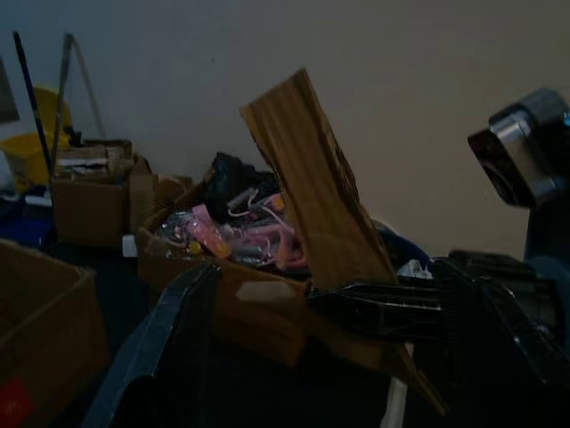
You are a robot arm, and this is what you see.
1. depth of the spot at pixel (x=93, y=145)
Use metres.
approx. 1.279 m
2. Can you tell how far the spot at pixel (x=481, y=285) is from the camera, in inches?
approx. 3.4 in
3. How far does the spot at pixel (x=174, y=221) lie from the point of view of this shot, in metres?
approx. 0.923 m
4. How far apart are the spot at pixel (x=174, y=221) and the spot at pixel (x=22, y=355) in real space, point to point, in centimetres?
approx. 54.3 cm
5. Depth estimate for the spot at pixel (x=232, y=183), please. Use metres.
approx. 1.072 m
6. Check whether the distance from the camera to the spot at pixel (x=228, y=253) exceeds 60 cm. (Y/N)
Y
